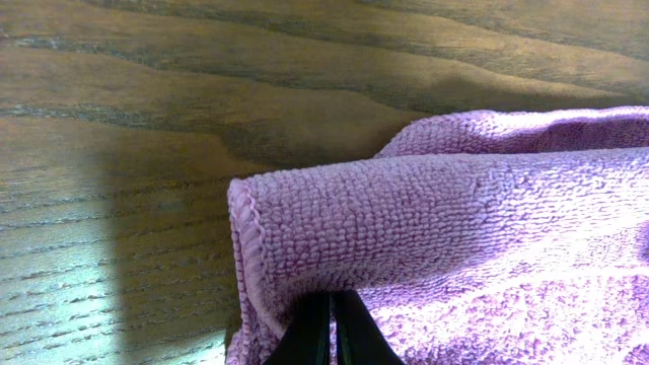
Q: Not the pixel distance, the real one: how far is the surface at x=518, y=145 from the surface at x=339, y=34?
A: 6.9cm.
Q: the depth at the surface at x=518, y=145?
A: 10.9cm.
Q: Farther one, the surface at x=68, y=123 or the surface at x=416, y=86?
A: The surface at x=416, y=86.
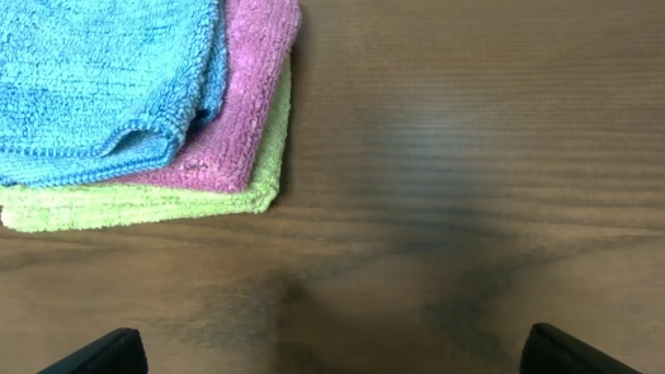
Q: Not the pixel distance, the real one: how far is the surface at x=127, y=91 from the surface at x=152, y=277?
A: 8.7cm.
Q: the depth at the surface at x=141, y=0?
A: 19.5cm.
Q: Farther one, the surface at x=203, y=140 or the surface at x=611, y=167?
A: The surface at x=611, y=167.
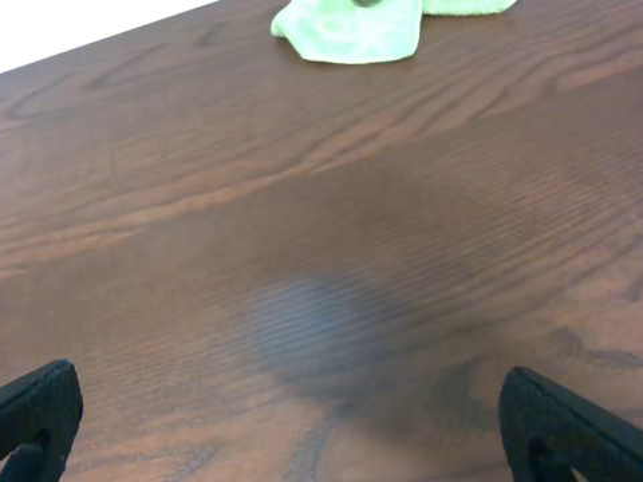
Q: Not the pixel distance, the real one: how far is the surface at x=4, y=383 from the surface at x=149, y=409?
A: 11.6cm.
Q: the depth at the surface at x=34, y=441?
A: 7.7cm.
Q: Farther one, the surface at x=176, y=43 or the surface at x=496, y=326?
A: The surface at x=176, y=43.
